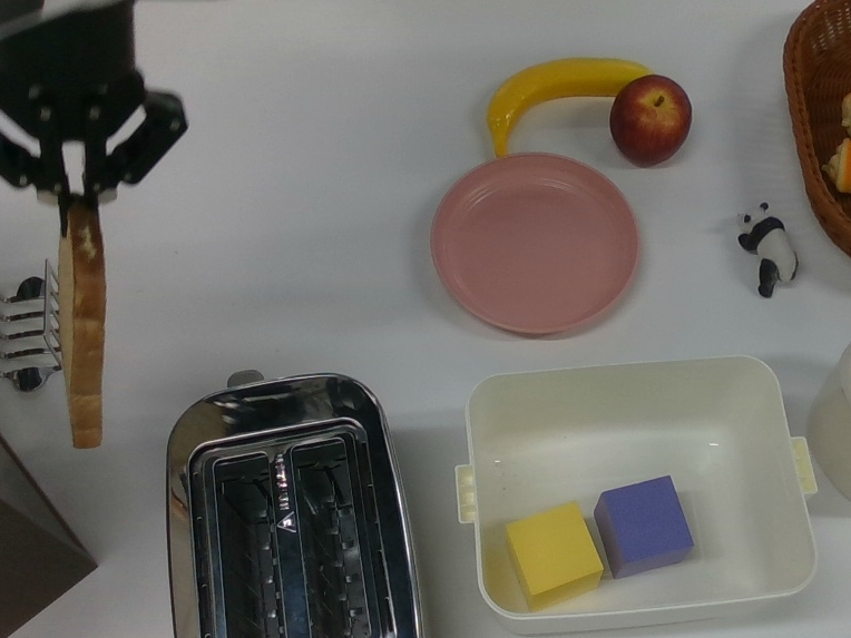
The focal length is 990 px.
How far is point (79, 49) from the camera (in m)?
0.512
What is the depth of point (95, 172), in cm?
60.0
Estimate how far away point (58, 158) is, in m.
0.579
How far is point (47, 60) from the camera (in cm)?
51.0
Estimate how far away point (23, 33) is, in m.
0.499
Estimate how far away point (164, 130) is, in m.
0.595
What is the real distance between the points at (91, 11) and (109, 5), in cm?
1.1
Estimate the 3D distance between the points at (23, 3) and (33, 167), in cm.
15.6
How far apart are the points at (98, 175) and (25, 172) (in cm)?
4.0
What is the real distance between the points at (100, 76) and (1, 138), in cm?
9.4
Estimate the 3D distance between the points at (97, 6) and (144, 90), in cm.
6.8
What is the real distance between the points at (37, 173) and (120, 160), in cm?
4.8
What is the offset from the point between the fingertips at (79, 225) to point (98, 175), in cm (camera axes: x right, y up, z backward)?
2.9, 2.5, 3.9
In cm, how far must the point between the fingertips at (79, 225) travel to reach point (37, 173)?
5.4
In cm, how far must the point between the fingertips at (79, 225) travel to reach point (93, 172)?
5.6
